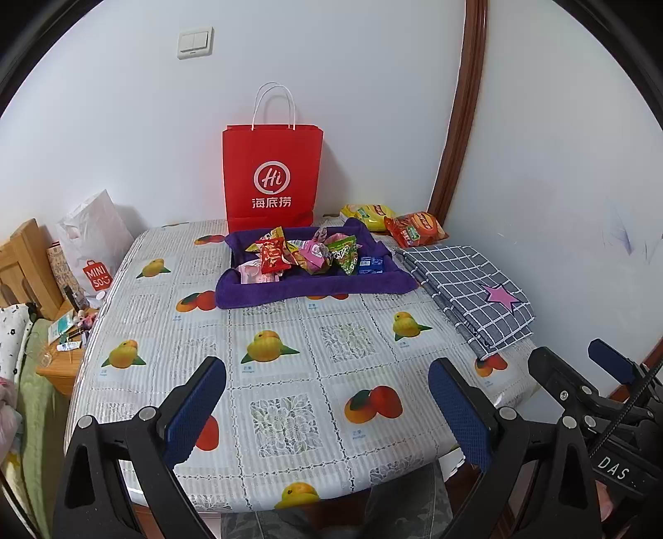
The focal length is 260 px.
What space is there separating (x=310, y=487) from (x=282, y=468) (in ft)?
0.128

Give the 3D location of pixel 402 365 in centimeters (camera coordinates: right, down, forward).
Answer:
(11.5, 11.9, 36.8)

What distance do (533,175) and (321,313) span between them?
64.4 cm

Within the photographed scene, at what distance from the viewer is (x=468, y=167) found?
67.6 centimetres

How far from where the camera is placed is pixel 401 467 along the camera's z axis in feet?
0.819

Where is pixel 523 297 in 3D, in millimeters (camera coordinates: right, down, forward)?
(491, 23, 498)

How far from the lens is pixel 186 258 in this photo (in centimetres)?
52.0

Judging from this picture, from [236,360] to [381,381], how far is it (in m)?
0.210

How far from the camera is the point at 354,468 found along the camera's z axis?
24.3cm

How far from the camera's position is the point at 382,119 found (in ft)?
1.997

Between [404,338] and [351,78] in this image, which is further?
[351,78]

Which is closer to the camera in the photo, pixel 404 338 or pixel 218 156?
pixel 404 338

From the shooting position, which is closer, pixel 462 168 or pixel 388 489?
pixel 388 489

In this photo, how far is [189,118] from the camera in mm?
467

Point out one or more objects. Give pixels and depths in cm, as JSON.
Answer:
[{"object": "table", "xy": [290, 365], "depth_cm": 34.9}, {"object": "yellow chip bag", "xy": [367, 216], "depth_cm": 68.2}, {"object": "folded grey checked cloth", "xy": [468, 290], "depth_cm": 49.8}, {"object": "purple towel tray", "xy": [311, 286], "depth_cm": 45.4}, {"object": "red chip bag", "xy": [417, 228], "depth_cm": 66.1}, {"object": "red paper bag", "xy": [272, 178], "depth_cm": 54.1}]

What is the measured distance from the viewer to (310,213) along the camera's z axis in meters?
0.637

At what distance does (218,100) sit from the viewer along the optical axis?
462 mm

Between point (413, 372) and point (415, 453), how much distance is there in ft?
0.428
